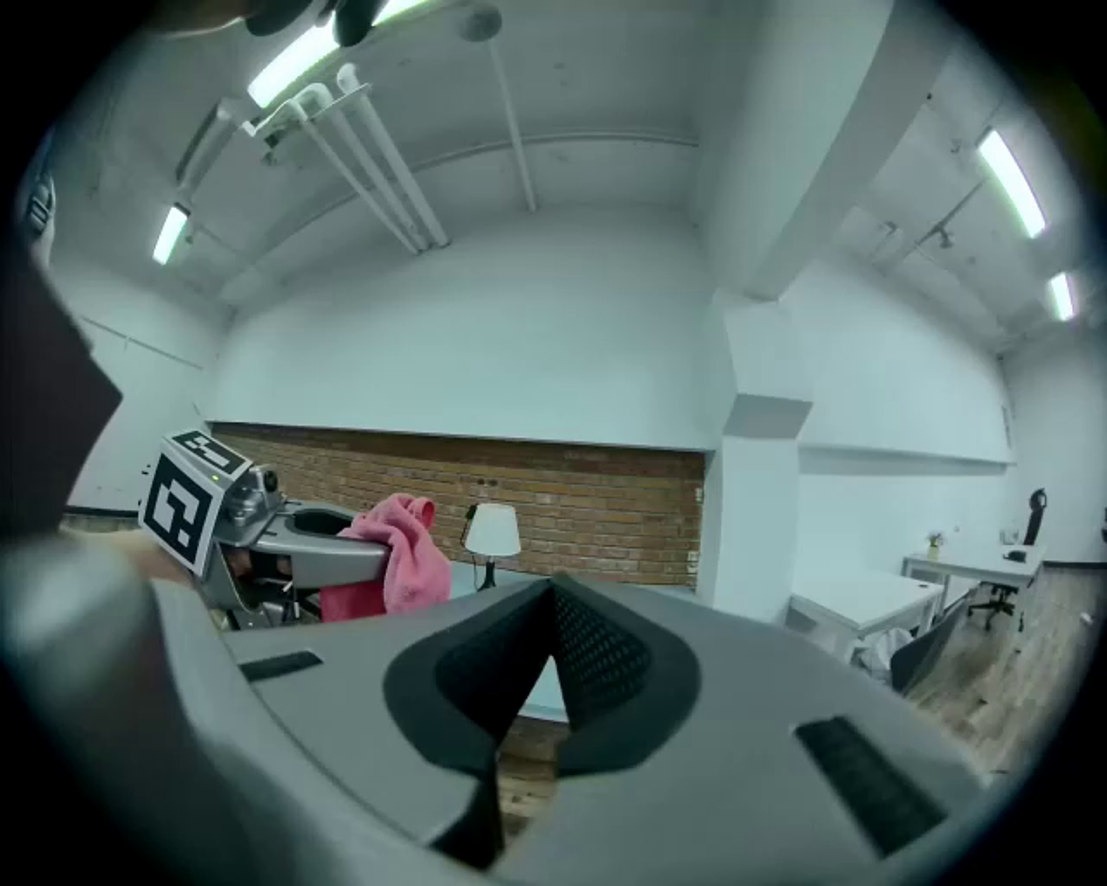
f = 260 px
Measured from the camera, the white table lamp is 87 cm away.
